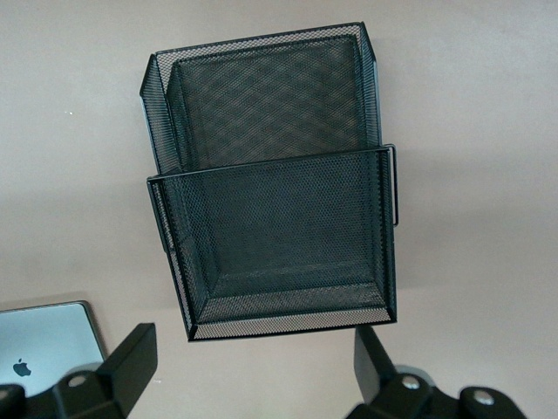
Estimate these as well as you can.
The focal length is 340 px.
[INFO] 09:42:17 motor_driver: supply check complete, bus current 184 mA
What's the range from the camera to the surface at <227, 14> in inches? Digits only. -> 17.3
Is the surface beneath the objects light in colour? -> Yes, it is a pale off-white.
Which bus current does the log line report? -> 184 mA
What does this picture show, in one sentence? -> Two dark mesh trays sit overlapping on a pale surface, with part of a silver Apple device at the lower left and black gripper fingers at the bottom edge.
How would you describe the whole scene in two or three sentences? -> A pair of dark wire-mesh trays, one overlapping the other, lies on a plain off-white surface. The corner of a silver device with an Apple logo shows at the lower left. Two black gripper fingers reach in from the bottom of the view.
Is it the shut grey laptop at <42, 345> or the surface at <321, 62> that's farther from the camera? -> shut grey laptop at <42, 345>
distance the surface at <12, 129> and the shut grey laptop at <42, 345>
Answer in inches. Digits only. -> 14.4
